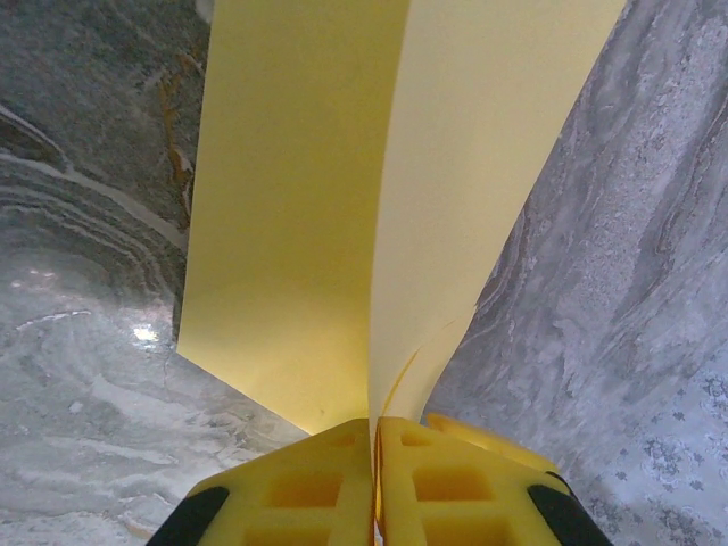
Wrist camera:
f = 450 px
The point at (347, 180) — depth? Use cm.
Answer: 8.3cm.
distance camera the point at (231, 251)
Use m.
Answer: 0.084m.
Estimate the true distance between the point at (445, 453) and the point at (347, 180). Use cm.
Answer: 5.0cm.
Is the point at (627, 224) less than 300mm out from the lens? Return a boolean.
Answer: True
